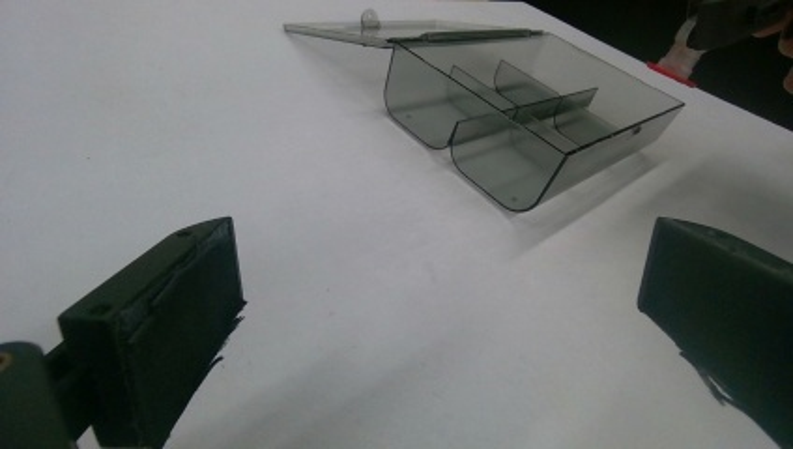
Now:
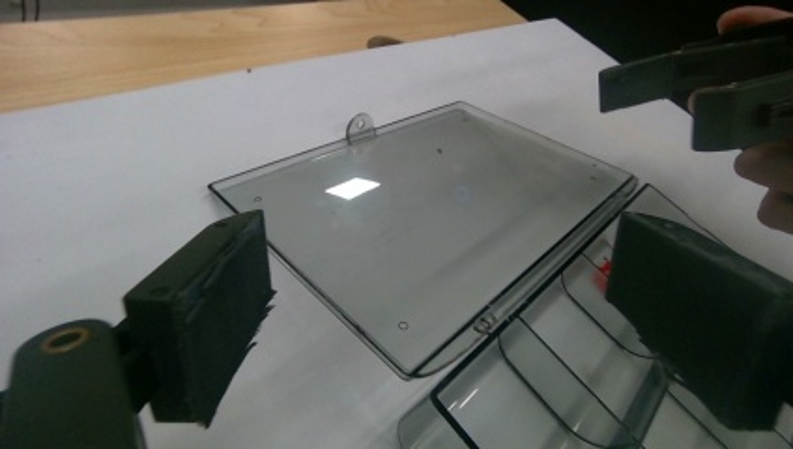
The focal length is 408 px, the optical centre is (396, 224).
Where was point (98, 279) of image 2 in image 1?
[231, 46]
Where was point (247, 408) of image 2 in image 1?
[308, 91]
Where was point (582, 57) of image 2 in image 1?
[540, 19]
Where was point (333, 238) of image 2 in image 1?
[353, 55]
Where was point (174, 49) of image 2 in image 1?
out of view
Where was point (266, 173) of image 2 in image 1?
[314, 31]
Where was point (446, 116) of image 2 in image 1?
[428, 28]
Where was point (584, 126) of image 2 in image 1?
hidden
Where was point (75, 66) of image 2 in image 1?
out of view
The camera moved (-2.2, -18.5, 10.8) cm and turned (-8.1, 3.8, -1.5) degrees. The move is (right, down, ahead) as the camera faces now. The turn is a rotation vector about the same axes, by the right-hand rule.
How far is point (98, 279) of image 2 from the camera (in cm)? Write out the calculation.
In image 1: (231, 46)
Lens distortion: small
With the camera's turn undone = (231, 46) rotated by (8.1, -3.8, 1.5) degrees = (190, -40)
Shift in y = -40 − 279 = -319 px
Pixels from centre = -40 − 224 = -264 px
Depth = (focal length × move down − pixels from centre × move ahead) ÷ shift = (408 × (-18.5) − (-264) × 10.8) ÷ (-319) = (-7548 − (-2851.2)) ÷ (-319) = -4696.8 ÷ (-319) = 14.7 cm
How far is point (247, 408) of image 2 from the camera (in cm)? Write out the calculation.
In image 1: (308, 91)
Lens distortion: small
With the camera's turn undone = (308, 91) rotated by (8.1, -3.8, 1.5) degrees = (278, 18)
Shift in y = 18 − 408 = -390 px
Pixels from centre = 18 − 224 = -206 px
Depth = (focal length × move down − pixels from centre × move ahead) ÷ shift = (408 × (-18.5) − (-206) × 10.8) ÷ (-390) = (-7548 − (-2224.8)) ÷ (-390) = -5323.2 ÷ (-390) = 13.6 cm
